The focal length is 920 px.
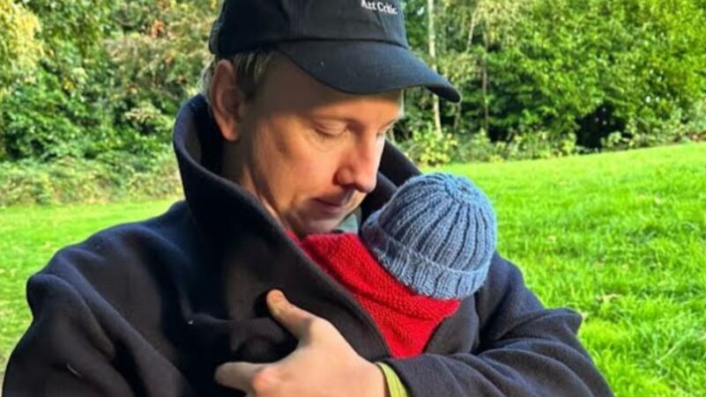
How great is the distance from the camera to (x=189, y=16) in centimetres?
147

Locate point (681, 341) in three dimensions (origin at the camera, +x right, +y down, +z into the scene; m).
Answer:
(1.02, 0.45, 2.88)

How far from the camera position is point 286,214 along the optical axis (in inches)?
42.1

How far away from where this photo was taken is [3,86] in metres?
1.20

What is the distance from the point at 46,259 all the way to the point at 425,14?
78cm

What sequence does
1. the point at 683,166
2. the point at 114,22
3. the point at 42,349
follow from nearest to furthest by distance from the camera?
1. the point at 42,349
2. the point at 114,22
3. the point at 683,166

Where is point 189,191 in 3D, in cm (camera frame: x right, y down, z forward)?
(-18, -1, 103)

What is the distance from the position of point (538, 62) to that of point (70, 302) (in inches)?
55.8

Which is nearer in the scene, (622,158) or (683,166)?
(622,158)

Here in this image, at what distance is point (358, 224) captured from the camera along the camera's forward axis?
46.2 inches

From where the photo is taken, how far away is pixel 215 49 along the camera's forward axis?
111cm

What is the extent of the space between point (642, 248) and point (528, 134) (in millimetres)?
1494

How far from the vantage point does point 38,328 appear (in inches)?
36.0

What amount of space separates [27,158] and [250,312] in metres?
0.55

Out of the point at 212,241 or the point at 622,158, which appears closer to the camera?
the point at 212,241

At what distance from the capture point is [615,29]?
202cm

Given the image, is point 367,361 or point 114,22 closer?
point 367,361

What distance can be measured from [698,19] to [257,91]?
4.72ft

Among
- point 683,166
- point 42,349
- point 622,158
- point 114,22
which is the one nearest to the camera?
point 42,349

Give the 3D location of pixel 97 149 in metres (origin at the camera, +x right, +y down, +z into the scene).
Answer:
(-0.42, -0.08, 1.53)

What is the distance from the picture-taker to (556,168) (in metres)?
3.45

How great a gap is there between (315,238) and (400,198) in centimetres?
11

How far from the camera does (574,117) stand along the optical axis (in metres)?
2.42
